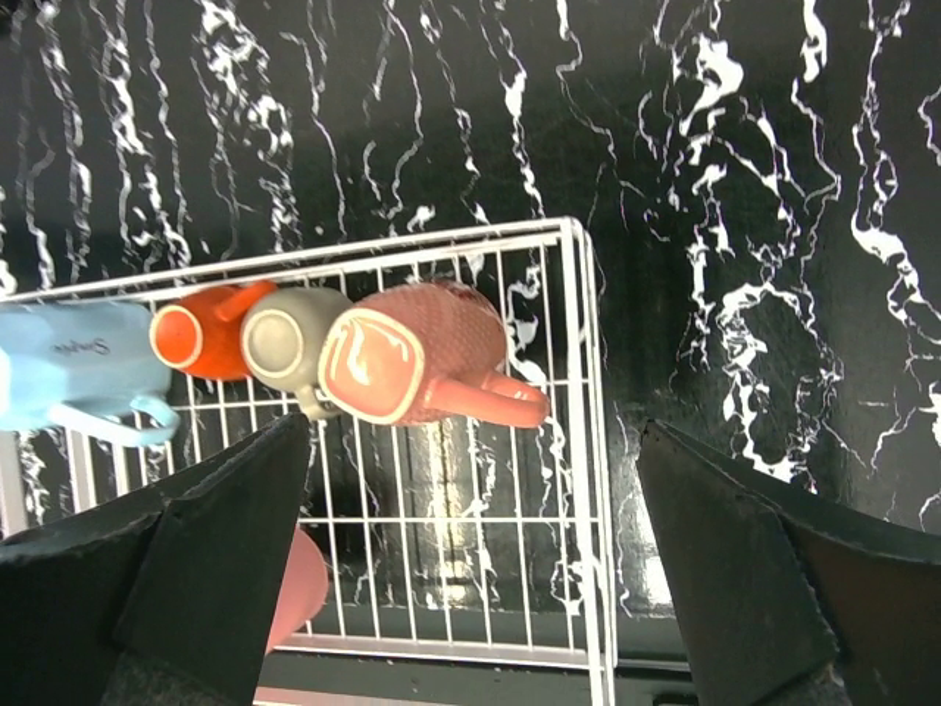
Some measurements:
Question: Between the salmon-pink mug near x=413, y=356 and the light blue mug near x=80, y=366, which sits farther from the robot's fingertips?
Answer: light blue mug

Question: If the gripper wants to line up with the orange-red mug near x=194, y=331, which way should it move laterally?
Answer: left

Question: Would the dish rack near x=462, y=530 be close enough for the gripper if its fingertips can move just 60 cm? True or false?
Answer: true

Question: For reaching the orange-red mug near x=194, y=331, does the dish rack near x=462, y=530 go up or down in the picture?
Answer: up

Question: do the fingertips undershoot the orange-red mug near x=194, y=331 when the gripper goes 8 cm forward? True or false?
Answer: true

